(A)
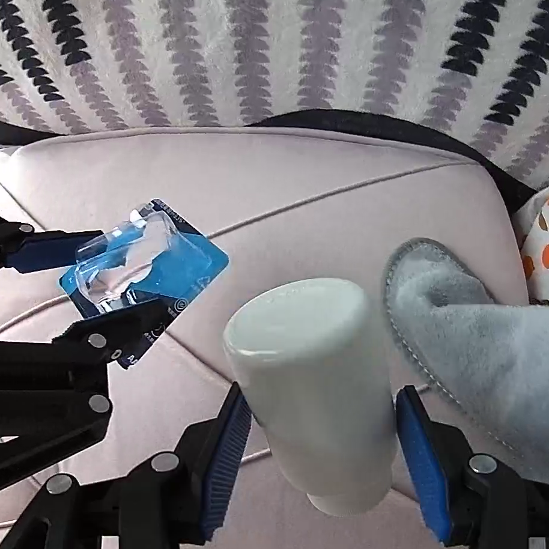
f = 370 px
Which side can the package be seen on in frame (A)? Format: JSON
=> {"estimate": "left"}
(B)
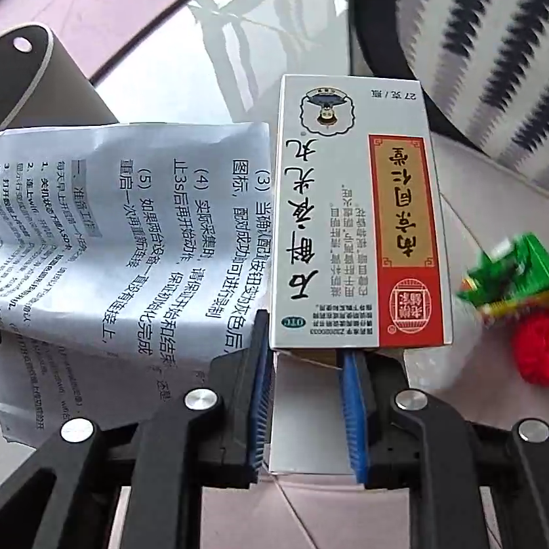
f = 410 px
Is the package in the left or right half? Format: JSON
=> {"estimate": "right"}
